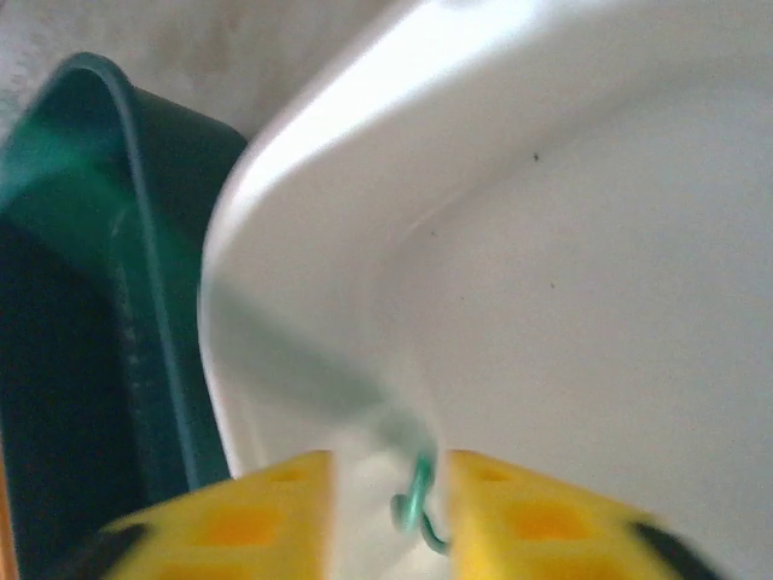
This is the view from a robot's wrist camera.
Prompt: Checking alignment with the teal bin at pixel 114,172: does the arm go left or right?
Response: Left.

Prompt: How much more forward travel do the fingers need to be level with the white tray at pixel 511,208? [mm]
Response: 71 millimetres.

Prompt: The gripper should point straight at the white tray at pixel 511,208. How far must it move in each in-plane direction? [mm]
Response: Right by 37 millimetres, then up by 34 millimetres.

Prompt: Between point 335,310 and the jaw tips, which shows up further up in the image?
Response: Point 335,310.

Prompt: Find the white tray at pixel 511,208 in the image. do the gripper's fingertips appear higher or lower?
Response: Lower.

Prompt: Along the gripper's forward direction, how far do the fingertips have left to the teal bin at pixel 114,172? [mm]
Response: 179 millimetres.

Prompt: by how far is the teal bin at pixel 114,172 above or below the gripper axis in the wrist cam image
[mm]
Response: Up by 24 millimetres.

